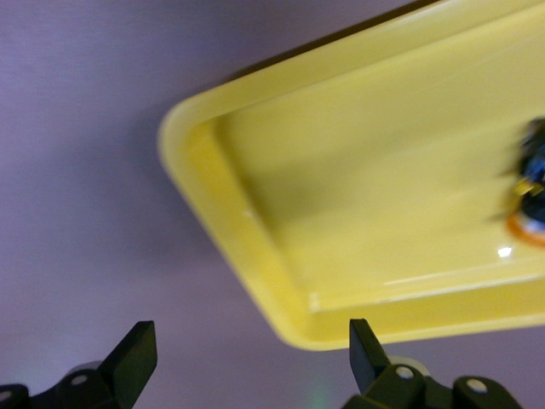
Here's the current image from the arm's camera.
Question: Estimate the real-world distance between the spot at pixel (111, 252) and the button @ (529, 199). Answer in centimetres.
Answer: 32.4 cm.

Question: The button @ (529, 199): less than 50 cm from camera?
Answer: Yes.

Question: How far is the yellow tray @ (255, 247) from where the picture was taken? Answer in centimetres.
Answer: 25.8 cm.

